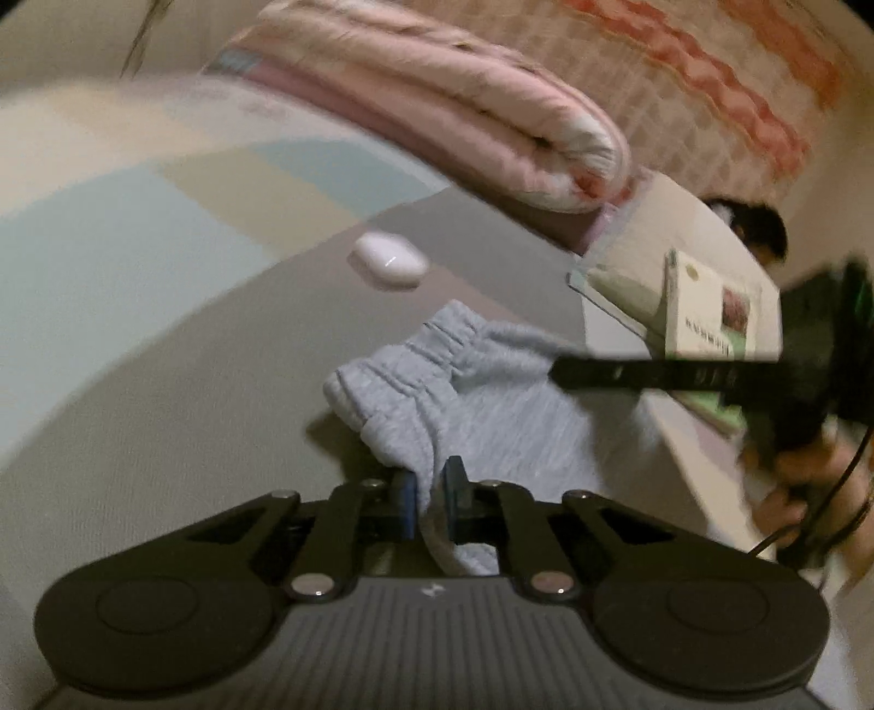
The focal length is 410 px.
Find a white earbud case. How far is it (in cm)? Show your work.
Pixel: (389, 264)
Edges: (359, 237), (418, 286)
Apparent span = sqrt((418 - 359)**2 + (286 - 237)**2) = 77 px
Real span ~ 5.6 cm
Distance from the camera = focal length * real span / apparent span = 410 * 5.6 / 77 = 29.8 cm
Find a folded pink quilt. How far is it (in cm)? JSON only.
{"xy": [465, 119], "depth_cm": 58.3}
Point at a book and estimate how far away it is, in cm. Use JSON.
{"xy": [710, 311], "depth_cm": 47.5}
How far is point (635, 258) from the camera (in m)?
0.533
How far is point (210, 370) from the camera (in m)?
0.160
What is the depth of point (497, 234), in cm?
51.7
